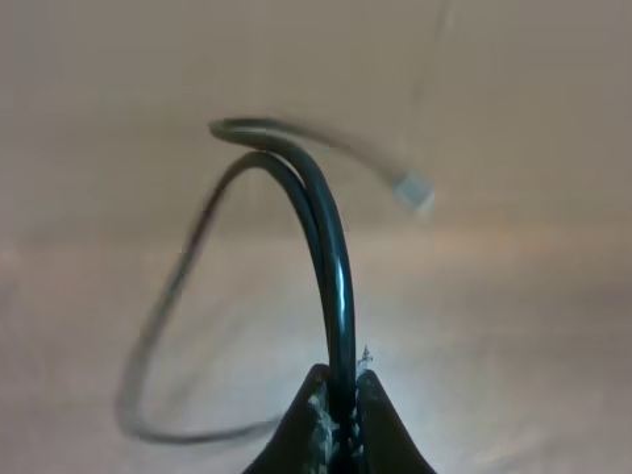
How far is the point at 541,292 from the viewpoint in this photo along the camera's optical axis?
47.5 cm

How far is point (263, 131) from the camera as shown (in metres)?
0.38

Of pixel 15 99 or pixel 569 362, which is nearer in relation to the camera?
pixel 15 99

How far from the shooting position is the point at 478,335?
1.443 ft

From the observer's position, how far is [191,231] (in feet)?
1.58

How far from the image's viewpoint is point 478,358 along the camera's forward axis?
0.42 m

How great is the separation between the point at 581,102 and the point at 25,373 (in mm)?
557

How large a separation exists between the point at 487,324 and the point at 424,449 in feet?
0.49

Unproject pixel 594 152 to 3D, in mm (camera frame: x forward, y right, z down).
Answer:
(441, 304, -93)

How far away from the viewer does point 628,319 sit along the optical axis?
465 mm

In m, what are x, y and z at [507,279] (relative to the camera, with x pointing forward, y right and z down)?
(0.481, 0.223, 0.050)

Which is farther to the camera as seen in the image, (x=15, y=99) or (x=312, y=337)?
(x=312, y=337)

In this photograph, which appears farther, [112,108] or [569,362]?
[569,362]

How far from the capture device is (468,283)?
0.47 metres

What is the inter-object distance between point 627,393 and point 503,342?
13.6 centimetres

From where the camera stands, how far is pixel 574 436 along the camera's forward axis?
0.39m

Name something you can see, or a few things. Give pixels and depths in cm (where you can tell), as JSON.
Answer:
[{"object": "black cable", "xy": [329, 250]}, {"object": "small pale plug", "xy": [415, 194], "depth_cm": 45.1}]

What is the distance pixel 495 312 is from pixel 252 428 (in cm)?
27.8
